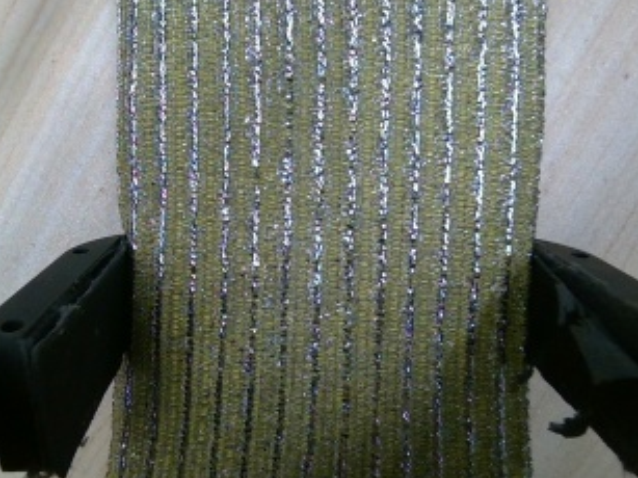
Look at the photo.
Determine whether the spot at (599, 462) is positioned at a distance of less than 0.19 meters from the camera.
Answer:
yes
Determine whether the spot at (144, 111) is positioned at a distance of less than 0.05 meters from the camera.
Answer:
no
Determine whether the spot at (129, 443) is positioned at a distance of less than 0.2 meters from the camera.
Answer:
yes
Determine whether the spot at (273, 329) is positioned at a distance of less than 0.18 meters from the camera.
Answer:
yes
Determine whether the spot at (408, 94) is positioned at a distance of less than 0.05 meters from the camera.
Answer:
no
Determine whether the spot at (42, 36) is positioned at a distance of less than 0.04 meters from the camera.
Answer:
no
